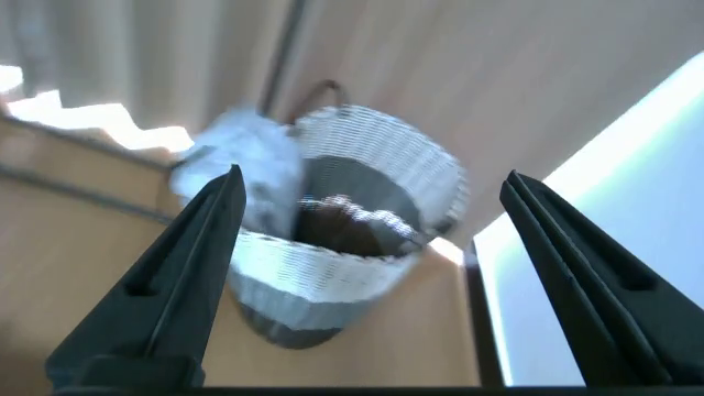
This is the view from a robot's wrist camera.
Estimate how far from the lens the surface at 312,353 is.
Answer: 85.9 cm.
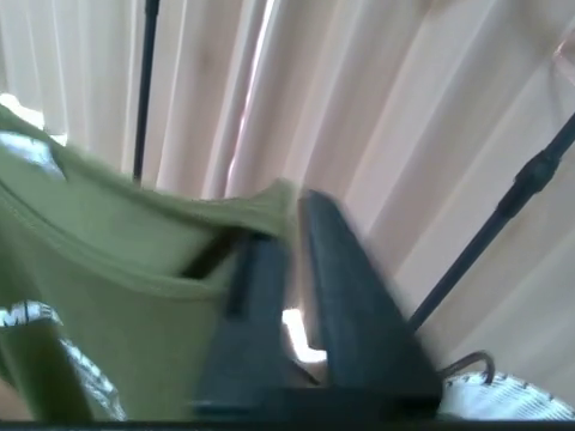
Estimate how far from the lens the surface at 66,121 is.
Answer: 131.5 cm.
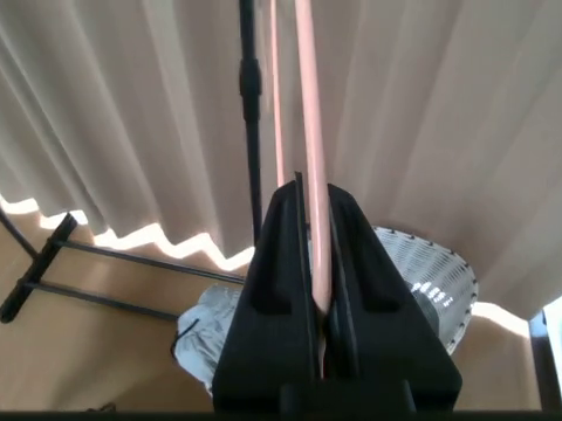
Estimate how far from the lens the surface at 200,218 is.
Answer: 114.6 cm.
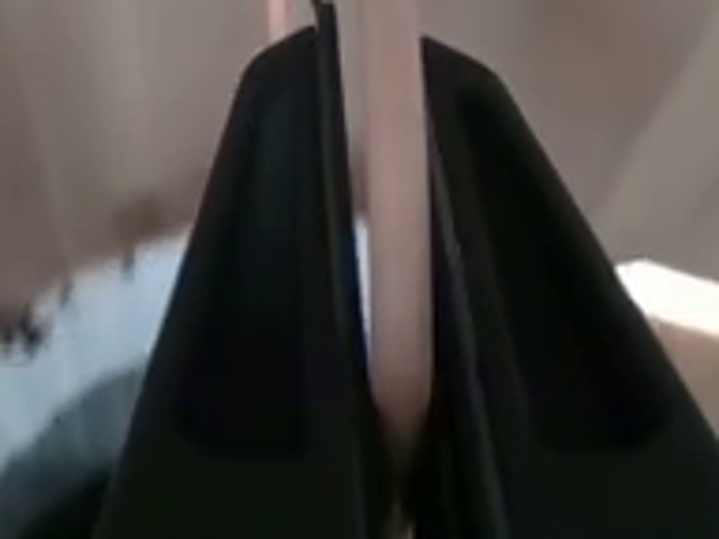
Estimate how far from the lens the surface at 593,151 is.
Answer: 96.9 cm.
